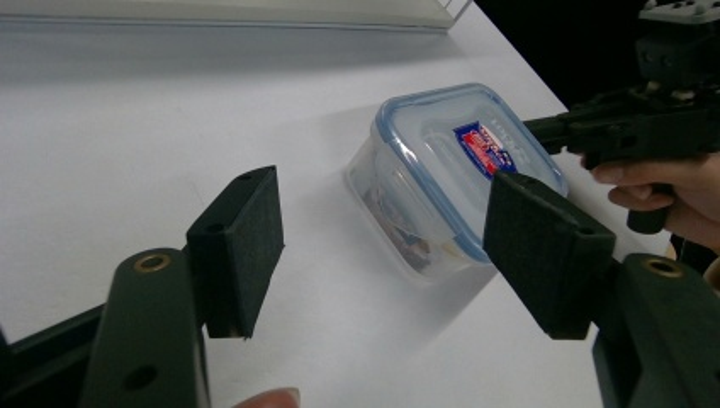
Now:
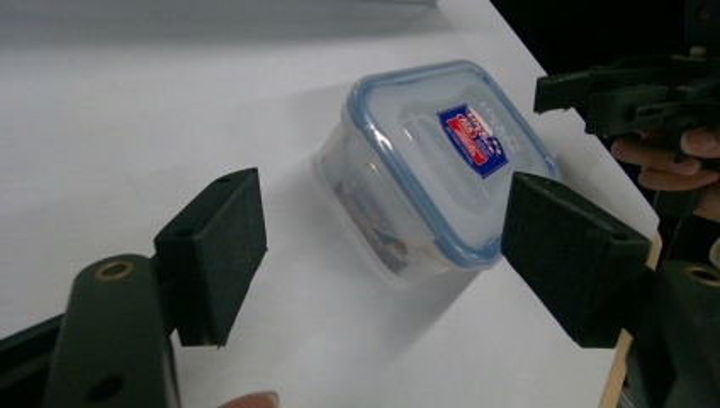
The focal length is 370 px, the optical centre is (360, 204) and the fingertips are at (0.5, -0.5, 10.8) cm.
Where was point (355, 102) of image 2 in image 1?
[383, 120]
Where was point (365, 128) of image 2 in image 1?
[392, 142]
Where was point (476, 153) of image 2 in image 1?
[488, 164]
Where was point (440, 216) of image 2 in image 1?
[459, 217]
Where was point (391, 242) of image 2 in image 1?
[415, 242]
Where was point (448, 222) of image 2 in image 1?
[466, 222]
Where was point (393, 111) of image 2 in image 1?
[415, 127]
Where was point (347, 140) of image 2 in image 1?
[375, 153]
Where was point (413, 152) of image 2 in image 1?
[434, 162]
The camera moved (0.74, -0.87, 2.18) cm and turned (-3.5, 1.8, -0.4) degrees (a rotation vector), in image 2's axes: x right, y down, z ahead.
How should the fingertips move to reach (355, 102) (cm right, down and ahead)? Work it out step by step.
Same point in image 1: (383, 120)
Lens distortion: small
Corrected for the turn = (383, 120) rotated by (3.5, -1.8, 0.4) degrees = (372, 96)
Parallax in x = 372 - 355 = 17 px
Pixels from centre = 372 - 360 = 12 px
Depth = (focal length * move right - pixels from centre * move ahead) / parallax = (370 * 0.74 - 12 * 2.18) / 17 = (273.8 - 26.16) / 17 = 247.64 / 17 = 14.6 cm
Right of the camera = (x - centre x) * depth / focal length = (355 - 360) * 14.6 / 370 = -0.2 cm
Down from the camera = (y - centre y) * depth / focal length = (102 - 204) * 14.6 / 370 = -4.0 cm
From the fingertips = (right, down, depth) - fingertips = (-0.2, -4.0, 14.6) - (0.5, -0.5, 10.8) = (-0.7, -3.5, 3.8) cm
Would closing now pinch that exact spot? no
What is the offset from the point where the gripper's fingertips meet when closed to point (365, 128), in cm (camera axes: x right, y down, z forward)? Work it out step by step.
Same point in image 1: (392, 142)
Lens distortion: small
Corrected for the turn = (392, 142) rotated by (3.5, -1.8, 0.4) degrees = (381, 119)
Parallax in x = 381 - 365 = 16 px
Pixels from centre = 381 - 360 = 21 px
Depth = (focal length * move right - pixels from centre * move ahead) / parallax = (370 * 0.74 - 21 * 2.18) / 16 = (273.8 - 45.78) / 16 = 228.02 / 16 = 14.3 cm
Right of the camera = (x - centre x) * depth / focal length = (365 - 360) * 14.3 / 370 = 0.2 cm
Down from the camera = (y - centre y) * depth / focal length = (128 - 204) * 14.3 / 370 = -2.9 cm
From the fingertips = (right, down, depth) - fingertips = (0.2, -2.9, 14.3) - (0.5, -0.5, 10.8) = (-0.3, -2.4, 3.5) cm
Would closing now pinch that exact spot? no
